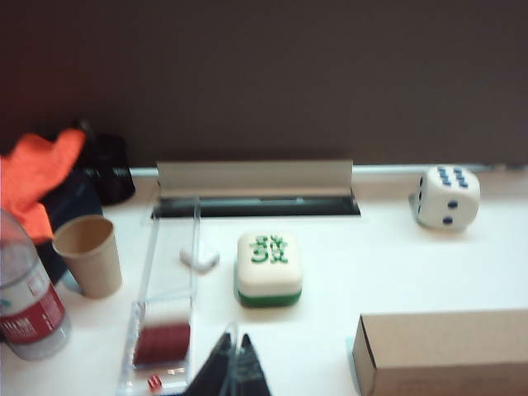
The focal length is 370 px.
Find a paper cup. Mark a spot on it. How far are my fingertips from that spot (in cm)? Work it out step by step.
Where the fingertips would meet: pixel (234, 349), depth: about 9.5 cm
Paper cup: pixel (85, 241), depth: about 50.7 cm
Forward = object depth - fingertip depth = 50.7 - 9.5 = 41.2 cm
Right of the fingertips: about -24.1 cm
Down from the fingertips: about 1.9 cm
Straight-line distance = sqrt(forward^2 + right^2 + down^2) = sqrt(41.2^2 + (-24.1)^2 + 1.9^2) = 47.8 cm
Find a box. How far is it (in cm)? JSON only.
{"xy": [468, 354], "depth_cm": 38.1}
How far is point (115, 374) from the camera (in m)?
0.432
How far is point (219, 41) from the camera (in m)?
0.600
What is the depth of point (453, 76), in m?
0.647
